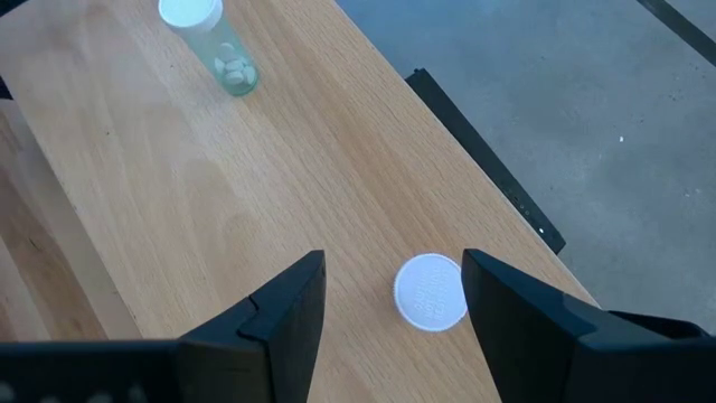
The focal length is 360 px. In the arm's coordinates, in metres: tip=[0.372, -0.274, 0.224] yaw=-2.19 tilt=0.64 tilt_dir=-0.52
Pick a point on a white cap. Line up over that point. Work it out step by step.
White cap: at (431, 303)
Going straight down, the gripper lands at: (399, 270)
Gap right in the picture ≈ 0.010 m
Gap up in the picture ≈ -0.011 m
Picture right, in the arm's axes = (cos(yaw), sin(yaw)) = (cos(-2.19), sin(-2.19)) = (-0.580, -0.814)
Picture up, in the arm's axes = (-sin(yaw), cos(yaw)) = (0.814, -0.580)
Move = gap right × picture right + gap up × picture up = 0.010 × (-0.580, -0.814) + (-0.011) × (0.814, -0.580) = (-0.015, -0.002) m
Goal = tip + move = (0.372, -0.274) + (-0.015, -0.002) = (0.357, -0.276) m
Length of the move = √((-0.015)² + (-0.002)²) = 0.015 m
Lined up to begin with (within 0.02 m)? 0.015 < 0.02, so yes
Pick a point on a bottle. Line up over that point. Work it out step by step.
Bottle: at (195, 18)
Going straight down, the gripper lands at: (399, 270)
Gap right in the picture ≈ -0.087 m
Gap up in the picture ≈ 0.107 m
Picture right, in the arm's axes = (cos(yaw), sin(yaw)) = (cos(-2.19), sin(-2.19)) = (-0.580, -0.814)
Picture up, in the arm's axes = (-sin(yaw), cos(yaw)) = (0.814, -0.580)
Move = gap right × picture right + gap up × picture up = -0.087 × (-0.580, -0.814) + 0.107 × (0.814, -0.580) = (0.138, 0.009) m
Goal = tip + move = (0.372, -0.274) + (0.138, 0.009) = (0.510, -0.265) m
Length of the move = √(0.138² + 0.009²) = 0.138 m
Lined up to begin with (within 0.02 m)? 0.138 ≥ 0.02, so no
